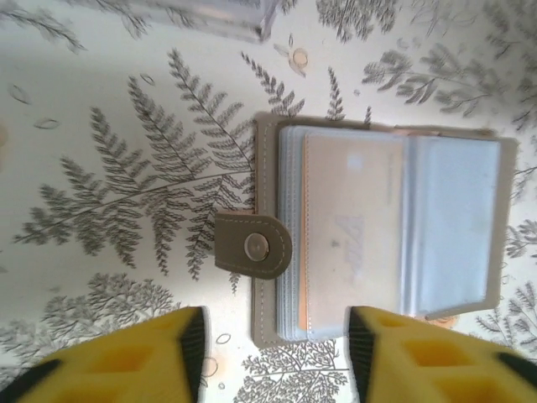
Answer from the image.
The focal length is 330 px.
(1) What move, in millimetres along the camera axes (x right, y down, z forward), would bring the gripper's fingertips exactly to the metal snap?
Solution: [-7, -20, 19]
